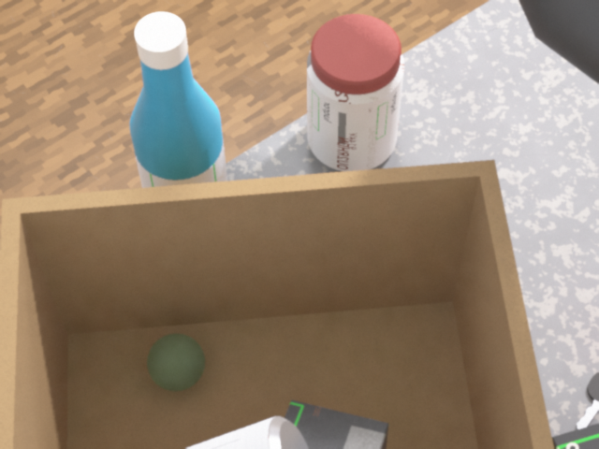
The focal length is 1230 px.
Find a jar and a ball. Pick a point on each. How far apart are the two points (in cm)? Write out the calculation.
Jar: pixel (354, 92), depth ~ 86.3 cm
Ball: pixel (176, 362), depth ~ 82.8 cm
Gap across the image ~ 22.2 cm
Depth gap = 86.3 - 82.8 = 3.5 cm
Distance = sqrt(gap across the image**2 + depth gap**2) = sqrt(22.2**2 + 3.5**2) = 22.5 cm
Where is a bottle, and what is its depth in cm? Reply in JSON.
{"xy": [173, 111], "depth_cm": 77.0}
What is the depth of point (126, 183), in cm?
197.2
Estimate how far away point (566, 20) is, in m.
0.71
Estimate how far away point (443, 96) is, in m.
0.99
